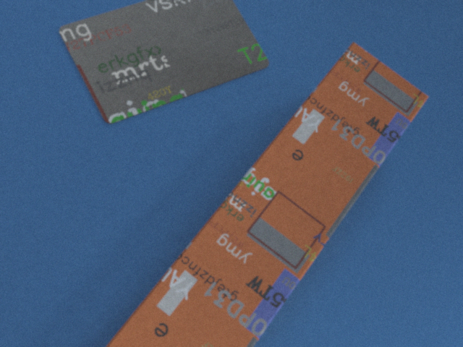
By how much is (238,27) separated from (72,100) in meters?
0.090

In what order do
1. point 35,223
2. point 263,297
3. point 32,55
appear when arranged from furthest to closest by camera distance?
1. point 32,55
2. point 35,223
3. point 263,297

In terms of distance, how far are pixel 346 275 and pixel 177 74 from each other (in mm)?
119

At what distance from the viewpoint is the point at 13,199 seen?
310mm

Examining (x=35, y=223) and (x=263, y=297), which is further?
(x=35, y=223)

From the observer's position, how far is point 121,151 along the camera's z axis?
329 mm

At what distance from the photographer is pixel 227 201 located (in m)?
0.282

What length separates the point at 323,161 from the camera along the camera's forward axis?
0.298m

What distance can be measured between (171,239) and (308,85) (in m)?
0.105

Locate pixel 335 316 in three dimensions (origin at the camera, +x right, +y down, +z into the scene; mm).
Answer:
(44, 60, 320)

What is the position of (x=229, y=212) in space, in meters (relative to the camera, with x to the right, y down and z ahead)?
(-0.001, 0.014, 0.281)

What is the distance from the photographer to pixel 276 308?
270mm

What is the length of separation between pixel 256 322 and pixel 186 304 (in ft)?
0.084

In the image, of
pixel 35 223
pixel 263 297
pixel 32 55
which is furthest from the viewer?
pixel 32 55

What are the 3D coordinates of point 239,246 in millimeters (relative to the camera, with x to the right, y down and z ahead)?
(3, 26, 276)

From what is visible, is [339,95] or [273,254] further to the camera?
[339,95]

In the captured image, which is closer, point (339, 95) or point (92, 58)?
point (339, 95)

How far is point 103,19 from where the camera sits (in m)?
0.353

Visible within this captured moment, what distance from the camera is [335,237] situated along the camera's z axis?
0.335 m

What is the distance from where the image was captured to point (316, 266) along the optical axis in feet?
1.073

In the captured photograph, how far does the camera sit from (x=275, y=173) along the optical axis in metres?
0.291

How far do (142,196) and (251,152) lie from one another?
0.178 ft
